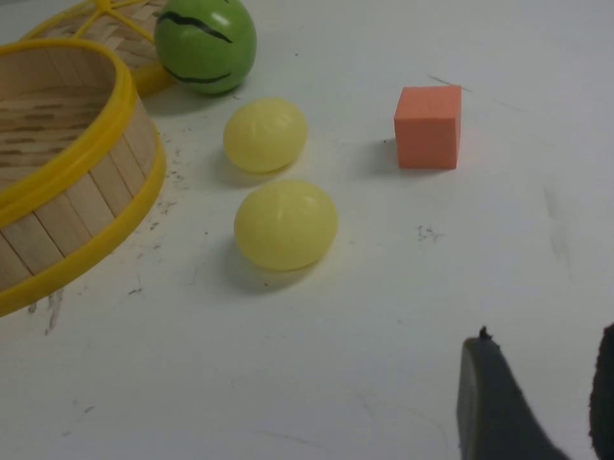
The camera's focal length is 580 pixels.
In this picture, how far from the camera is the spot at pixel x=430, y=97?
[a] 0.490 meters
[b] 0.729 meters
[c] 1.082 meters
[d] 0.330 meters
[d]
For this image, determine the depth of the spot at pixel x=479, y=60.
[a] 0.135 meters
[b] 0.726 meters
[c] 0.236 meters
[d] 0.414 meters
[d]
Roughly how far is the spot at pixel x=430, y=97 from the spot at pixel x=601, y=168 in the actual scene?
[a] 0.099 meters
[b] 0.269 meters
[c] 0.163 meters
[a]
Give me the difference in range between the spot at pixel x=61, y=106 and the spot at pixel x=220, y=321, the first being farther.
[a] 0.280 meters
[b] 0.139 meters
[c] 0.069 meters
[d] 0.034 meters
[b]
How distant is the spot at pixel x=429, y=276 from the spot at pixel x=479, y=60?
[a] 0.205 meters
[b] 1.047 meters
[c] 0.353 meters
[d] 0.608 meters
[a]
